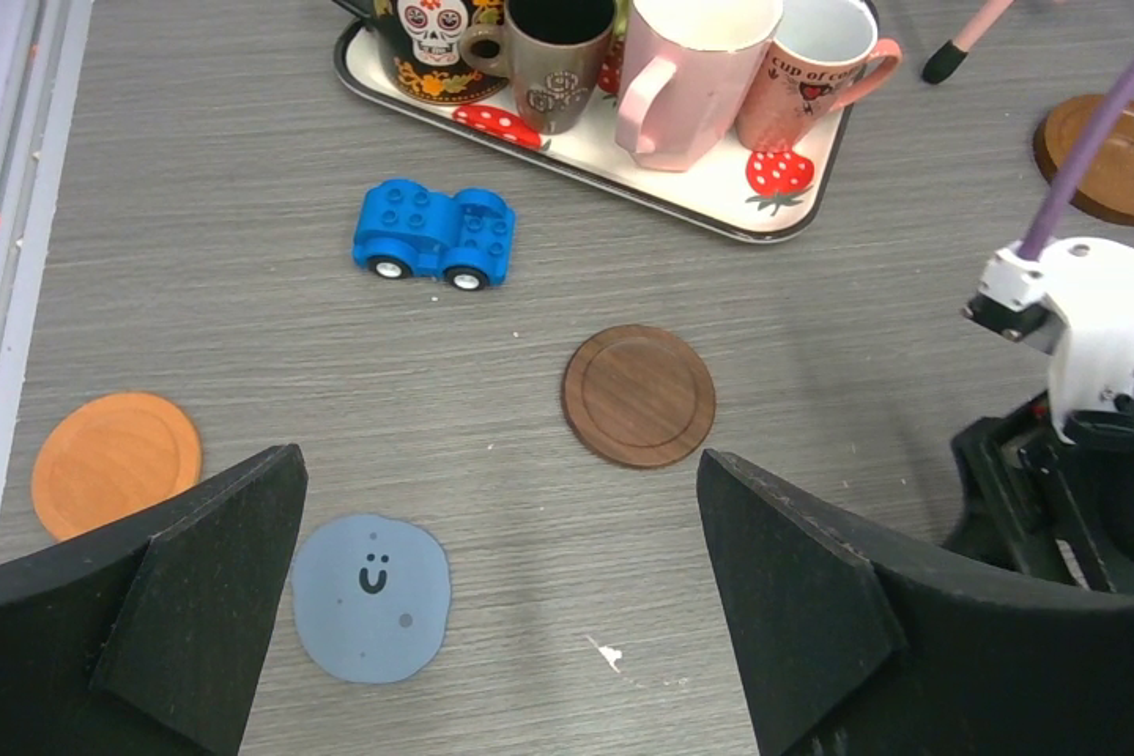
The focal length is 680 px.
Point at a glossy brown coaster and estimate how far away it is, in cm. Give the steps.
Position in the image: (638, 392)
Endpoints: (563, 396), (714, 396)
Size in pixels = 714 - 563 = 151 px
Real size ~ 8.9 cm
Distance = focal length * real size / size in pixels = 680 * 8.9 / 151 = 40.1 cm
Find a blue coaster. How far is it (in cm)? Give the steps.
Position in the image: (370, 578)
Endpoints: (370, 515), (370, 682)
Size in pixels = 682 - 515 = 167 px
Real size ~ 8.4 cm
Distance = focal length * real size / size in pixels = 680 * 8.4 / 167 = 34.2 cm
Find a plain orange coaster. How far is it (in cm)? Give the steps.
Position in the image: (120, 455)
Endpoints: (32, 489), (193, 424)
Size in pixels = sqrt((193 - 32)**2 + (489 - 424)**2) = 174 px
Real size ~ 9.0 cm
Distance = focal length * real size / size in pixels = 680 * 9.0 / 174 = 35.2 cm
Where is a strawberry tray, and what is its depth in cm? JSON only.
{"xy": [709, 196], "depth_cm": 45.6}
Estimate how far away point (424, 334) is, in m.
0.414
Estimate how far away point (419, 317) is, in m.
0.418
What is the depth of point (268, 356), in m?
0.406
